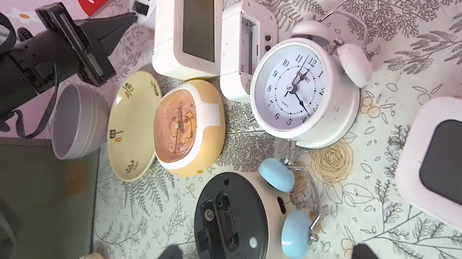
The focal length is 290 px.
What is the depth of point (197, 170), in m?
0.321
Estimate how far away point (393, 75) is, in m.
0.228
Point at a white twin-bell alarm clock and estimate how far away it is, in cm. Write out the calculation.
Location: (313, 73)
Opposite edges: (265, 56), (359, 93)
Size in the image = sqrt((359 - 265)^2 + (93 - 56)^2) = 101 px
Real size ≈ 8.1 cm
Distance = focal length * real size / size in the image = 290 * 8.1 / 101 = 23.3 cm
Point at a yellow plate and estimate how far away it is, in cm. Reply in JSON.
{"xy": [132, 155], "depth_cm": 44.1}
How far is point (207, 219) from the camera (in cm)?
25.6
